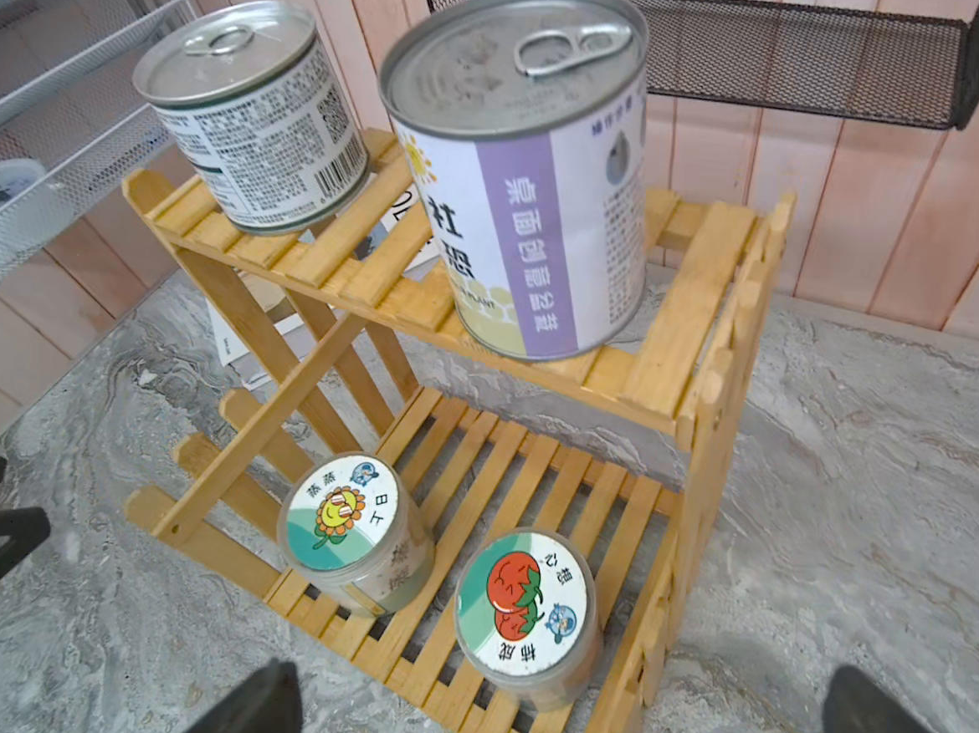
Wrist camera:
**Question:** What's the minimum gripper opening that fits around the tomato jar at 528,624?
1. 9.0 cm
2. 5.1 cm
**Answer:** 1

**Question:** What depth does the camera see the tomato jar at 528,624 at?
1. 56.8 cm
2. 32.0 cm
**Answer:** 2

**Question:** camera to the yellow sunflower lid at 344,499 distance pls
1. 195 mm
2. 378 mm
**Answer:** 2

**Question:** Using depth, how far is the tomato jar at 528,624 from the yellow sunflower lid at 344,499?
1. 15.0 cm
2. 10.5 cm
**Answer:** 1

